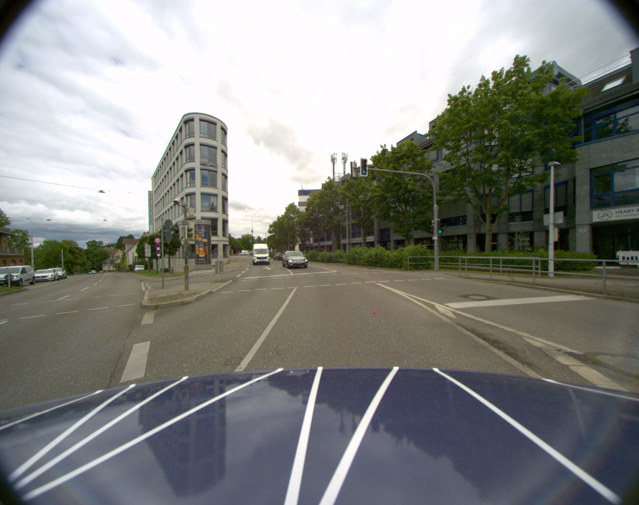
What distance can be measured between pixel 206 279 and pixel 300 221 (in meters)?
37.1

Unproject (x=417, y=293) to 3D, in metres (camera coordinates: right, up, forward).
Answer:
(3.42, -1.35, 7.89)

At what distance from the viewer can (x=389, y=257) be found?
1743 centimetres

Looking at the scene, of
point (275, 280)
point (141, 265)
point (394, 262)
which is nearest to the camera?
point (275, 280)

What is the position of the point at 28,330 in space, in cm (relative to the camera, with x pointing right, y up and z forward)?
(-753, -194, 579)

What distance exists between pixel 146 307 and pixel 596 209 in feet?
83.9

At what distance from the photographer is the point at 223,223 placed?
32641 millimetres

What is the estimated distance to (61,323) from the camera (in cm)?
637

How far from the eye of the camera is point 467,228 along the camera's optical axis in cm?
2261

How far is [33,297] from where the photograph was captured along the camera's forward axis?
11978 mm

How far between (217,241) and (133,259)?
187ft

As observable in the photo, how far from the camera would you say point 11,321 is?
6.82m

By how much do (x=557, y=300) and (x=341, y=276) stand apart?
29.3ft

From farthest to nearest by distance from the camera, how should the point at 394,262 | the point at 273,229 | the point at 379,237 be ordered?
the point at 273,229 → the point at 379,237 → the point at 394,262

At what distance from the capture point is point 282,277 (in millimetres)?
15088

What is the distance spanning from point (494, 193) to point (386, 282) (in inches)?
563

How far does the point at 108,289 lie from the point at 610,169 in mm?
33492

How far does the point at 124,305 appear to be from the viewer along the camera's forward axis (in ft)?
28.6

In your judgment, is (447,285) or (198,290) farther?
(198,290)

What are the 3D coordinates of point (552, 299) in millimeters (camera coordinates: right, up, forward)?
(6670, -1292, 6470)

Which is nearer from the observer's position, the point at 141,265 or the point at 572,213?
the point at 572,213

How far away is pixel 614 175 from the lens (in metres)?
14.2
